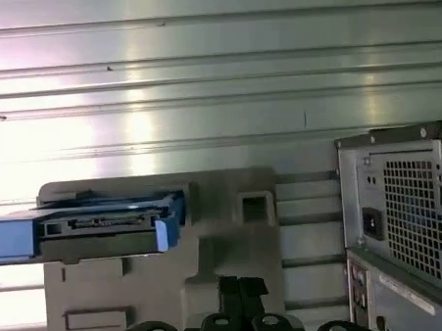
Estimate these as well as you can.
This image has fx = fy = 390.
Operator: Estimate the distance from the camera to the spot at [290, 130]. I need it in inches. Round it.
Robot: 15
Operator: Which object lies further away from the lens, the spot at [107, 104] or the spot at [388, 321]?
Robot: spot at [107, 104]
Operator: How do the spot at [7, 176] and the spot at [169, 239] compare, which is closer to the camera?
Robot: spot at [169, 239]
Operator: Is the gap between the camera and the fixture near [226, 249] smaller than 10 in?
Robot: no
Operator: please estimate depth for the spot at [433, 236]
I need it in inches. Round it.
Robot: 10
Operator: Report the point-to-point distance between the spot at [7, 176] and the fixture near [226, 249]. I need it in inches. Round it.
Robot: 9
